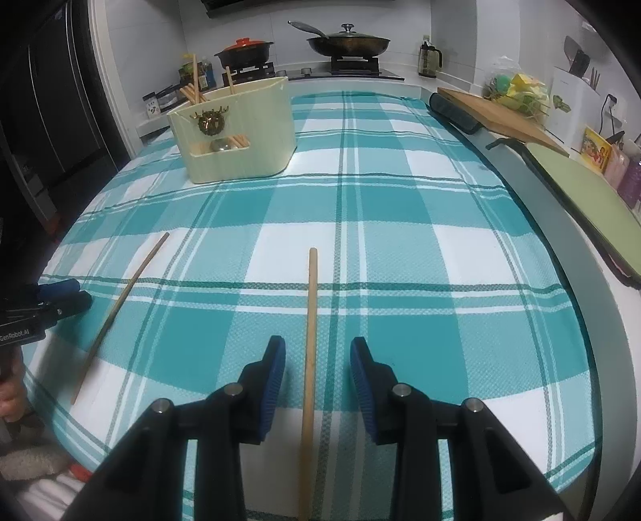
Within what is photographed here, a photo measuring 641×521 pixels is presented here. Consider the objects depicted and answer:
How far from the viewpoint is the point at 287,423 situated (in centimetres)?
13.5

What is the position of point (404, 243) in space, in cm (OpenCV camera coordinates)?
(8.2, -3.2, 21.8)

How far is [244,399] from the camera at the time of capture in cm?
7.0

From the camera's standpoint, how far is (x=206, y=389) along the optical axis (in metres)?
0.150

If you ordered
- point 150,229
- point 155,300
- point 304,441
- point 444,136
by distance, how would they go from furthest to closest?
point 444,136 > point 150,229 > point 155,300 > point 304,441

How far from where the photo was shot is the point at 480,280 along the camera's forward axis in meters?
0.184

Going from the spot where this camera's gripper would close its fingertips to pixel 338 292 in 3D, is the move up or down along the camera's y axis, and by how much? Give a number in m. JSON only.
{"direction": "up", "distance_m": 0.024}

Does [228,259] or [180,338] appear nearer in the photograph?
[180,338]

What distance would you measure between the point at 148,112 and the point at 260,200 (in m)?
0.886

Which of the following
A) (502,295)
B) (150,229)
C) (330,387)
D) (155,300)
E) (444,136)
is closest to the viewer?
(330,387)

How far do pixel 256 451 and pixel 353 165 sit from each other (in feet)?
1.095

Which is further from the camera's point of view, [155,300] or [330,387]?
[155,300]

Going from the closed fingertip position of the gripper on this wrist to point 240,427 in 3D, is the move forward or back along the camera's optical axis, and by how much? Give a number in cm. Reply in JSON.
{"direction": "back", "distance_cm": 7.0}

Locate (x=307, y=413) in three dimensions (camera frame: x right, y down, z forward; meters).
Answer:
(-0.006, 0.086, 0.138)

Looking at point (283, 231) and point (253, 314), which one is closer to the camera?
point (253, 314)

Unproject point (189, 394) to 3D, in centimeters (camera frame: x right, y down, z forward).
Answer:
(-9.2, 8.5, 14.7)

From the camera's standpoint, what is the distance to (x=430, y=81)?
0.635 meters

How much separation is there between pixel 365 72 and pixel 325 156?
0.680 meters

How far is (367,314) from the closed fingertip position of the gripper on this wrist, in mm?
62

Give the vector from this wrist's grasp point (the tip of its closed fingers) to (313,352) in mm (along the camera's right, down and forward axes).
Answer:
(-3, 15, 35)

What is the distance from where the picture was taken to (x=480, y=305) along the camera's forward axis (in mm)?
170

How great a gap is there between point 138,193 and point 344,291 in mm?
421

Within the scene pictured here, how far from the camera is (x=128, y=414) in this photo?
0.431 feet

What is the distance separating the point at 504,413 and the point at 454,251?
151 mm

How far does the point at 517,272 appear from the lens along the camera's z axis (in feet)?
0.600

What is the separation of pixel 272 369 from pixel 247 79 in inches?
41.12

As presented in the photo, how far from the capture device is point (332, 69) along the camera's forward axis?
2.260 ft
